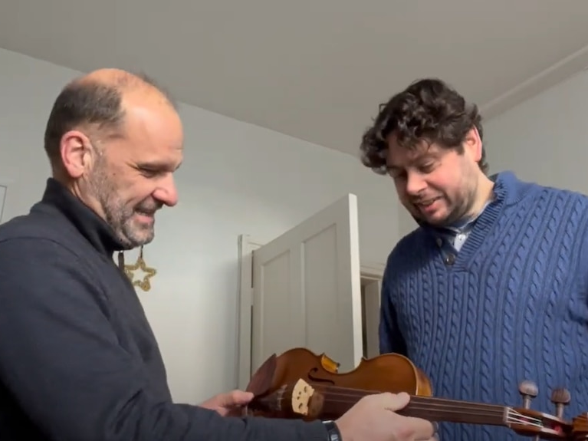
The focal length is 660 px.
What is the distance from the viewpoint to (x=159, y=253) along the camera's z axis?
2659 millimetres

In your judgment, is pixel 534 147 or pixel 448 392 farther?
pixel 534 147

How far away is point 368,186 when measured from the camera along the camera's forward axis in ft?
11.1

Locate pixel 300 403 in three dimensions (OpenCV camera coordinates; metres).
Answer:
(0.01, 0.34, 1.23)

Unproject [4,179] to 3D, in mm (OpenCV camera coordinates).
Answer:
(-1062, -149, 2421)

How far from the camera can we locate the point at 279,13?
2.35 m

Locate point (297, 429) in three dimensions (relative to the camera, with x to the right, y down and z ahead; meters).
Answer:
(0.00, 0.27, 0.85)

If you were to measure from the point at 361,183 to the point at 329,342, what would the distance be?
1269 mm

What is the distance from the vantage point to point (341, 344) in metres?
2.20

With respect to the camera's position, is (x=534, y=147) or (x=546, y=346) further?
(x=534, y=147)

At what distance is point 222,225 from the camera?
2.87 meters

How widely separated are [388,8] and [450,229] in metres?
1.15

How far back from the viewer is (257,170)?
10.0ft

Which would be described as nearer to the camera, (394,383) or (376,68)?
(394,383)

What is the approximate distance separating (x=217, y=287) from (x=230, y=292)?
0.06 metres

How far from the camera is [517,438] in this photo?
121cm

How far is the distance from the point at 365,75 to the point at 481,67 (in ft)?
1.54

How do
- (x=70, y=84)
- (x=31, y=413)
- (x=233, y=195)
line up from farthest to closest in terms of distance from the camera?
(x=233, y=195), (x=70, y=84), (x=31, y=413)

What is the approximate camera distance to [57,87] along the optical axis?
2.65 meters

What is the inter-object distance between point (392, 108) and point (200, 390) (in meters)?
1.52

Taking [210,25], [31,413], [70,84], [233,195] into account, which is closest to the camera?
[31,413]

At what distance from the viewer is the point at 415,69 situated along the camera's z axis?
2.70m

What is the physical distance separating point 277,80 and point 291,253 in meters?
0.73
